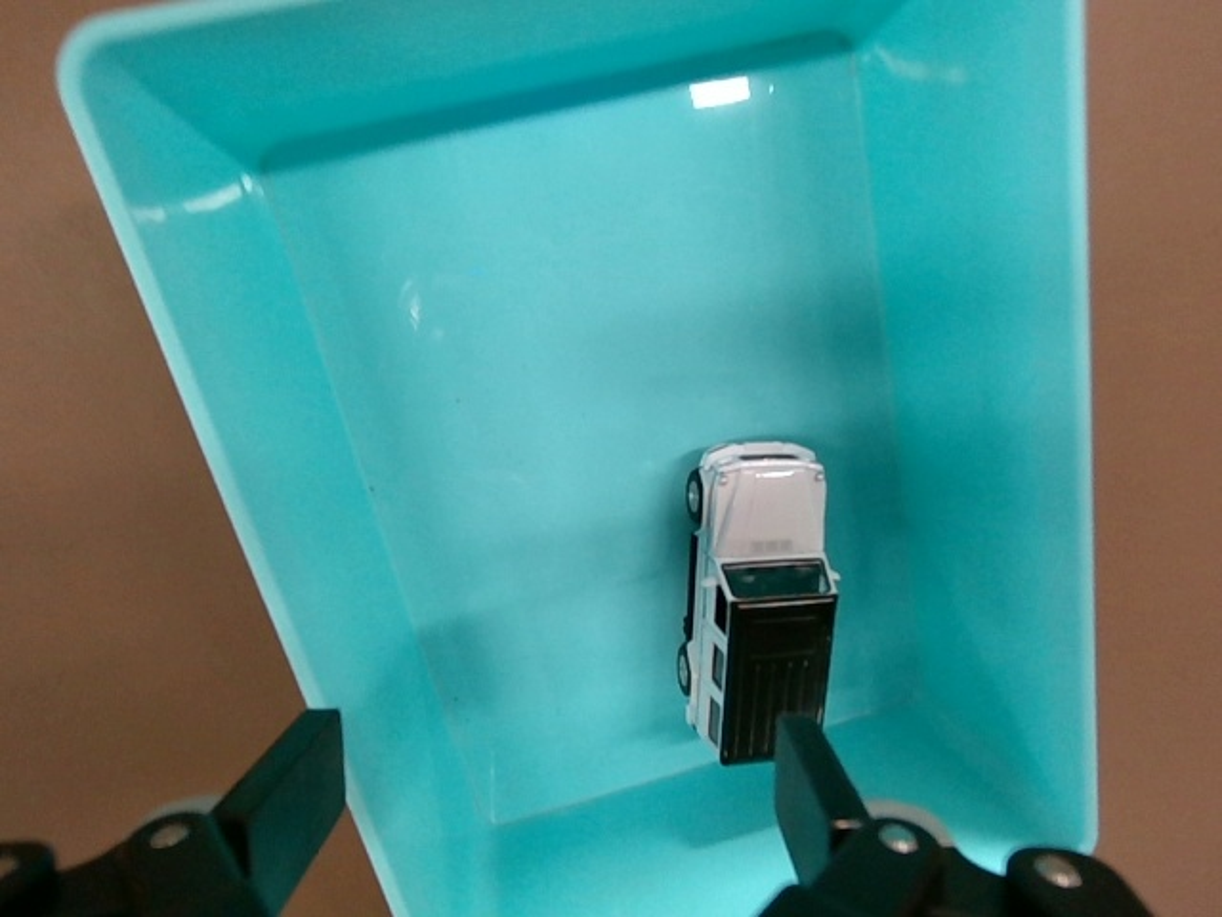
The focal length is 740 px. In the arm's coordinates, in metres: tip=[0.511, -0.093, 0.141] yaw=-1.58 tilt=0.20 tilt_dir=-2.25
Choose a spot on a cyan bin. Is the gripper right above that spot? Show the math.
Cyan bin: at (478, 258)
Going straight down, the gripper lands at: (529, 526)
Error right in the picture ≈ -0.014 m
Error up in the picture ≈ 0.106 m
Picture right, in the arm's axes = (cos(yaw), sin(yaw)) = (cos(-1.58), sin(-1.58)) = (-0.009, -1.000)
Picture up, in the arm's axes = (-sin(yaw), cos(yaw)) = (1.000, -0.009)
Move = error right × picture right + error up × picture up = -0.014 × (-0.009, -1.000) + 0.106 × (1.000, -0.009) = (0.106, 0.013) m
Goal = tip + move = (0.511, -0.093) + (0.106, 0.013) = (0.617, -0.080) m
Distance to move = √(0.106² + 0.013²) = 0.107 m
Lined up (within 0.02 m)? 0.107 ≥ 0.02, so no
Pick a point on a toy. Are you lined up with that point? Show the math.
Toy: at (760, 581)
Going straight down, the gripper lands at: (529, 526)
Error right in the picture ≈ 0.084 m
Error up in the picture ≈ -0.013 m
Picture right, in the arm's axes = (cos(yaw), sin(yaw)) = (cos(-1.58), sin(-1.58)) = (-0.009, -1.000)
Picture up, in the arm's axes = (-sin(yaw), cos(yaw)) = (1.000, -0.009)
Move = error right × picture right + error up × picture up = 0.084 × (-0.009, -1.000) + (-0.013) × (1.000, -0.009) = (-0.014, -0.084) m
Goal = tip + move = (0.511, -0.093) + (-0.014, -0.084) = (0.497, -0.177) m
Distance to move = √((-0.014)² + (-0.084)²) = 0.085 m
Lined up (within 0.02 m)? 0.085 ≥ 0.02, so no
